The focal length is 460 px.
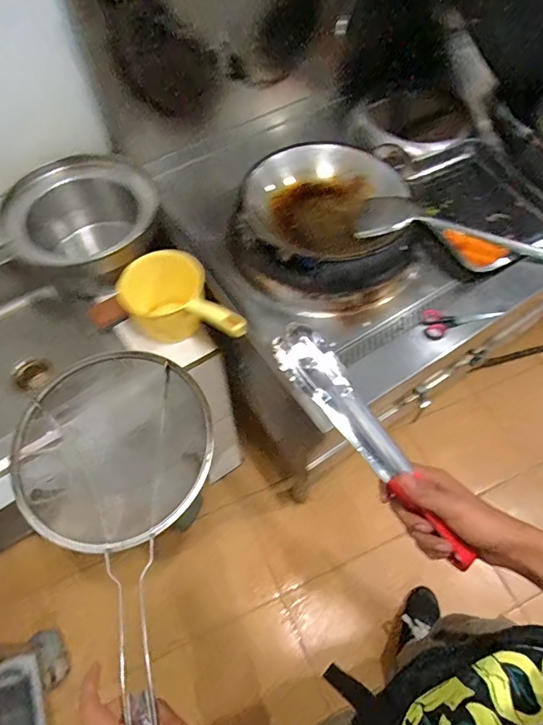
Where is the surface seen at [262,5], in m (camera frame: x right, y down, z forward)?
(-0.018, -0.731, 0.951)

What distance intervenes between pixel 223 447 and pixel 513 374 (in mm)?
1012

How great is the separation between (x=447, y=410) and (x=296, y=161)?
3.232ft

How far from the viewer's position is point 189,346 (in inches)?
34.43

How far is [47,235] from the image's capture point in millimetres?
943

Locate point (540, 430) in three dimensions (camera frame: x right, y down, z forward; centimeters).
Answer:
(89.4, 22.5, 154.1)

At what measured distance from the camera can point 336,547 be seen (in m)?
1.323

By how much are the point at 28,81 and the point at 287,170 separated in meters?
0.502

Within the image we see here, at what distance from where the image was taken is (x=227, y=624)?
120.3cm

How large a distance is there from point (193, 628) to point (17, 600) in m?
0.500

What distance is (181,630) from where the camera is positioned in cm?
118.8

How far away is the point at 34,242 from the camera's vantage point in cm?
93.1

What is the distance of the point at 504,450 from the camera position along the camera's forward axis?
1.527 meters

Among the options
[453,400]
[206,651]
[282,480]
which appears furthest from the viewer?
[453,400]

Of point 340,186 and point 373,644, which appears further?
point 373,644

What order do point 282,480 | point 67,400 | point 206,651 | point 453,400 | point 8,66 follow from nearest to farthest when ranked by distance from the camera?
point 67,400 < point 8,66 < point 206,651 < point 282,480 < point 453,400

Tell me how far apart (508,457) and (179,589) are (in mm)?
1104

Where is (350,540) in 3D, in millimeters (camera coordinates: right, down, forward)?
(226, 507, 1322)

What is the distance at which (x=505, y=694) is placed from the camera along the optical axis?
345mm

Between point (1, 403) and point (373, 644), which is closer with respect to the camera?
point (1, 403)

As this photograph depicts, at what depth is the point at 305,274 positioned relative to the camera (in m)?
0.869

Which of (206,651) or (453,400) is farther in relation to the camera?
(453,400)

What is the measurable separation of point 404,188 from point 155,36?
0.557 meters
